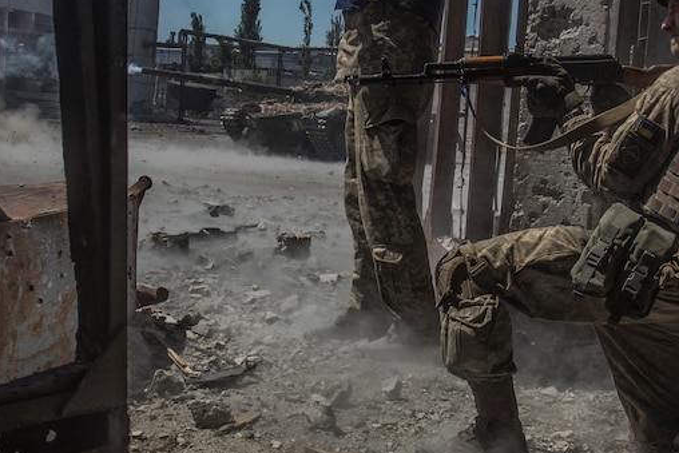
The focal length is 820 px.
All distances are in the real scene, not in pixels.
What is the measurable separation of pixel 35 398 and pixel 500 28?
3.90 m

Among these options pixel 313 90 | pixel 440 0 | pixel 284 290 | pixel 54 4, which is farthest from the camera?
pixel 313 90

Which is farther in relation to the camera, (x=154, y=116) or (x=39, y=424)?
(x=154, y=116)

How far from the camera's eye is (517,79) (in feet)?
9.35

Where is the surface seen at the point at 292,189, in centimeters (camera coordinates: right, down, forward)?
(-56, -45, 986)

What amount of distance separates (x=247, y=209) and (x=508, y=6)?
343 centimetres

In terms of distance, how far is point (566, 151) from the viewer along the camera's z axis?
14.0 feet

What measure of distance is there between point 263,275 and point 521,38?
6.70 feet

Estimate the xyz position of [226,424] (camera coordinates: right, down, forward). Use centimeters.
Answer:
(-39, 69, 294)

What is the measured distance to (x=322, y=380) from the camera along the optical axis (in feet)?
11.4

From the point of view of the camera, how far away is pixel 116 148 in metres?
2.00

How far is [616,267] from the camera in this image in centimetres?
243

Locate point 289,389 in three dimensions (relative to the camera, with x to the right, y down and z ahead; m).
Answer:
(-0.20, 0.66, 3.37)

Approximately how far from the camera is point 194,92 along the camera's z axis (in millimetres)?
21205

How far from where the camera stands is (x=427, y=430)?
121 inches

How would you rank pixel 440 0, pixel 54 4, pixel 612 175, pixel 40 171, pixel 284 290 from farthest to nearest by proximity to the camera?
pixel 40 171
pixel 284 290
pixel 440 0
pixel 612 175
pixel 54 4

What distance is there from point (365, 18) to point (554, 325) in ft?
5.94

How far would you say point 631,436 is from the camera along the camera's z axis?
9.77ft

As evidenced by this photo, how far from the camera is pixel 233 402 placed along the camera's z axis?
3196mm

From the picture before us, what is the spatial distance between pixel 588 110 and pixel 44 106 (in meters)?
17.2

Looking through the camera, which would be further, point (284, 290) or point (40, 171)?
point (40, 171)

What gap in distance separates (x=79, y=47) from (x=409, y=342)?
93.0 inches

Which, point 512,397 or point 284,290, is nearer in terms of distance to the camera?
point 512,397
